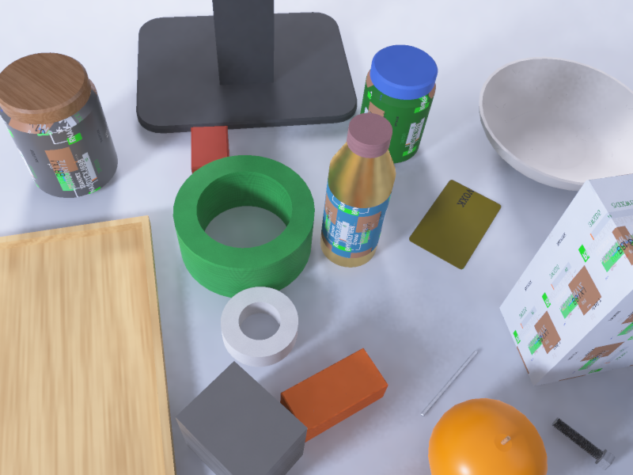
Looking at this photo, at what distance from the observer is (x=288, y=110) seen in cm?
59.7

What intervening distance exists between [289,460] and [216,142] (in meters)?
0.283

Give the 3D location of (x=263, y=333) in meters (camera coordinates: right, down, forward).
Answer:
(-0.042, 0.075, 0.472)

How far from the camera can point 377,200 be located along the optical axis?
43.9 cm

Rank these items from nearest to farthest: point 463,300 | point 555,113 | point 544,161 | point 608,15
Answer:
point 463,300, point 544,161, point 555,113, point 608,15

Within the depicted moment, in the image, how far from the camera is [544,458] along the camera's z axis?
14.80 inches

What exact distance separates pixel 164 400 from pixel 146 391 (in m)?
0.021

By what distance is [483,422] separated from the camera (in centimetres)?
37.6

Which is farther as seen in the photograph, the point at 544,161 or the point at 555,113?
the point at 555,113

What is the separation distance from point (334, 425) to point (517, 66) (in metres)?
0.407

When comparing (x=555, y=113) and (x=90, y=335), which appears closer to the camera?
(x=90, y=335)

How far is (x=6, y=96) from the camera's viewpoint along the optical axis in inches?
17.81

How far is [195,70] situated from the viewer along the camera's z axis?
24.47 inches

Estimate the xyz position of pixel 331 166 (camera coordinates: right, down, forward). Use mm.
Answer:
(11, -52, 439)

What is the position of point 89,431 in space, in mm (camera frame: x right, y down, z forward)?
(-158, 135, 419)

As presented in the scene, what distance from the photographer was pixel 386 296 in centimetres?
49.8

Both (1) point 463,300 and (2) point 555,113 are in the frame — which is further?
(2) point 555,113

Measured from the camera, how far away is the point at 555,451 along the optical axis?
0.435 metres

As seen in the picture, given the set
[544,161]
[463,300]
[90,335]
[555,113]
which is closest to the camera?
[90,335]

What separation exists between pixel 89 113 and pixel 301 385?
26.8cm

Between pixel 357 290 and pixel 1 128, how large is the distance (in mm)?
372

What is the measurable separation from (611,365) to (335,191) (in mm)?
250

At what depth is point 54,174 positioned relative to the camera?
1.639ft
